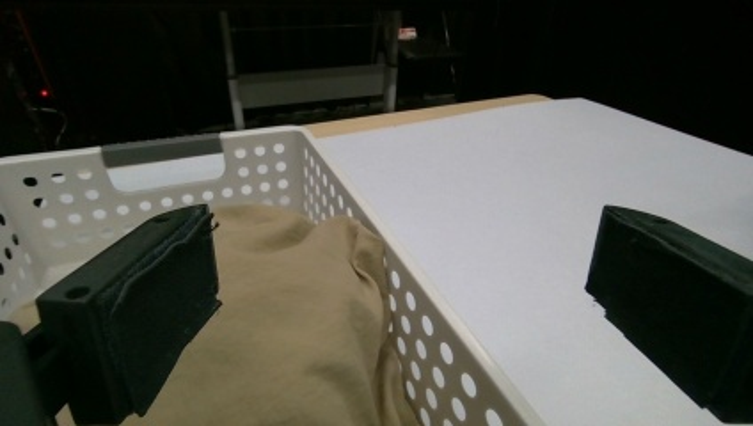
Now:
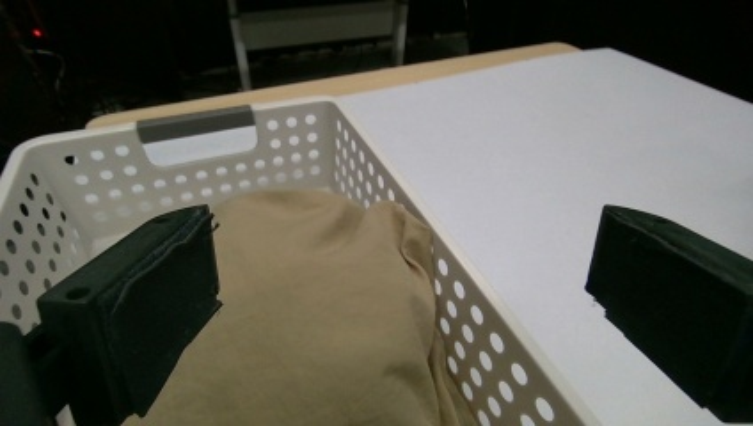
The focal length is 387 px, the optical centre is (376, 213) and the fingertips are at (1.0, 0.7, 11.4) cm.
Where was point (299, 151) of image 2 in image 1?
[268, 180]
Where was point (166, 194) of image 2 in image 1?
[128, 220]
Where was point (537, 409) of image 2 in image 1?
[487, 422]
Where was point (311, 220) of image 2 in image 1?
[260, 231]
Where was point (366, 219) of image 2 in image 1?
[316, 230]
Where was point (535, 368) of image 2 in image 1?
[482, 375]
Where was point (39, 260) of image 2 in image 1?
out of view
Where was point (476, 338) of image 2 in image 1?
[428, 352]
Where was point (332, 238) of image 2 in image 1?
[277, 246]
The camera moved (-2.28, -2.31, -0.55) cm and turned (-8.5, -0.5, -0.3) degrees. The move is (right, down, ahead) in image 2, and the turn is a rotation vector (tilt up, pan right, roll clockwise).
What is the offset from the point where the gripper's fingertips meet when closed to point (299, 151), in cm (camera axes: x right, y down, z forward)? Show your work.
Match in image 1: (268, 180)
Lens distortion: small
Corrected for the turn = (268, 180) rotated by (8.5, 0.5, 0.3) degrees = (269, 121)
Shift in x = 269 − 299 = -30 px
Pixels from centre = 269 − 376 = -107 px
Depth = (focal length × move right − pixels from centre × move ahead) ÷ shift = (387 × (-2.28) − (-107) × (-0.55)) ÷ (-30) = (-882.36 − 58.85) ÷ (-30) = -941.21 ÷ (-30) = 31.4 cm
Right of the camera = (x − centre x) × depth ÷ focal length = (299 − 376) × 31.4 ÷ 387 = -6.2 cm
Down from the camera = (y − centre y) × depth ÷ focal length = (151 − 213) × 31.4 ÷ 387 = -5.0 cm
Offset = (right, down, depth) − fingertips = (-6.2, -5.0, 31.4) − (1.0, 0.7, 11.4) = (-7.2, -5.7, 20.0) cm
Between the fingers? no
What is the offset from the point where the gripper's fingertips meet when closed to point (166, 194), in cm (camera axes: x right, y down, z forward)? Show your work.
Match in image 1: (128, 220)
Lens distortion: small
Corrected for the turn = (128, 220) rotated by (8.5, 0.5, 0.3) degrees = (131, 161)
Shift in x = 131 − 166 = -35 px
Pixels from centre = 131 − 376 = -245 px
Depth = (focal length × move right − pixels from centre × move ahead) ÷ shift = (387 × (-2.28) − (-245) × (-0.55)) ÷ (-35) = (-882.36 − 134.75) ÷ (-35) = -1017.11 ÷ (-35) = 29.1 cm
Right of the camera ≈ -16.0 cm
Down from the camera ≈ -1.4 cm
Offset = (right, down, depth) − fingertips = (-16.0, -1.4, 29.1) − (1.0, 0.7, 11.4) = (-17.0, -2.1, 17.7) cm
Between the fingers? no
